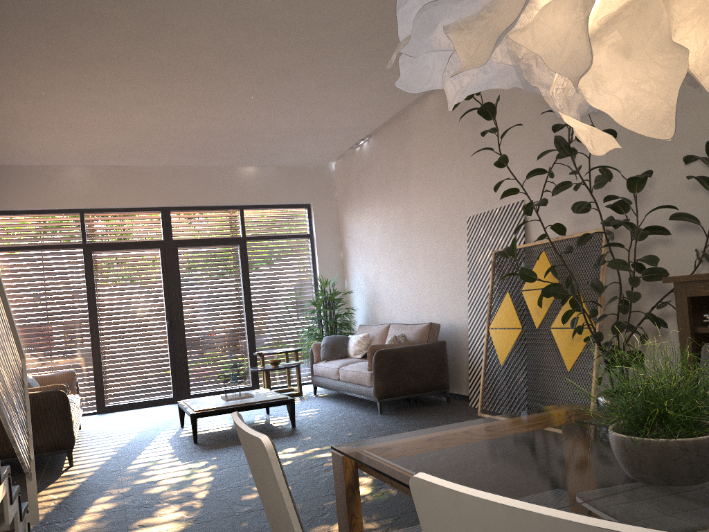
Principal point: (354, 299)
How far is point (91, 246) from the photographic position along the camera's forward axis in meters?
8.72

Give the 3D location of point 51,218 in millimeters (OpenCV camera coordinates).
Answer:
(-4247, -1138, 8597)

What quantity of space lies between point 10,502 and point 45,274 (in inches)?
241

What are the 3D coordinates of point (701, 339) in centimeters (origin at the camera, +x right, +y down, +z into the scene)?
(219, 25, 387)

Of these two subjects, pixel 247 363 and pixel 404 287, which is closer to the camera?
pixel 404 287

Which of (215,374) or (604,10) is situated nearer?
(604,10)

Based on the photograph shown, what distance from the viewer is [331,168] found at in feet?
33.0

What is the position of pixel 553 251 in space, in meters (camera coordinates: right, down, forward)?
(1.76, -0.43, 5.43)

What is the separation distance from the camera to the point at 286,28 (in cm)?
487

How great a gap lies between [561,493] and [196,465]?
4164mm

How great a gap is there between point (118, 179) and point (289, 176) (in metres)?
2.54

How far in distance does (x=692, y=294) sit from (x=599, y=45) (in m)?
3.00

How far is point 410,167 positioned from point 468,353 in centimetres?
250

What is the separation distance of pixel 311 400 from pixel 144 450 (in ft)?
8.69

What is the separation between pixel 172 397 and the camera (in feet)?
29.6

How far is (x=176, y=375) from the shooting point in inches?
357

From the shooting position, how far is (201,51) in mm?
5151

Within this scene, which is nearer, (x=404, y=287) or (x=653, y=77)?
(x=653, y=77)

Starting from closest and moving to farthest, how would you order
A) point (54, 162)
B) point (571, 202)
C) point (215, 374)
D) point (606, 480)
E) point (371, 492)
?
1. point (606, 480)
2. point (371, 492)
3. point (571, 202)
4. point (54, 162)
5. point (215, 374)

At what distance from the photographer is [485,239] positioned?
6.29m

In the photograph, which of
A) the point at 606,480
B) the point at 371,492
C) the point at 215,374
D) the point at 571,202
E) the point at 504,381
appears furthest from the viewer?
the point at 215,374

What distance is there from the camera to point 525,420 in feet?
7.01

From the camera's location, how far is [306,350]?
9928 mm
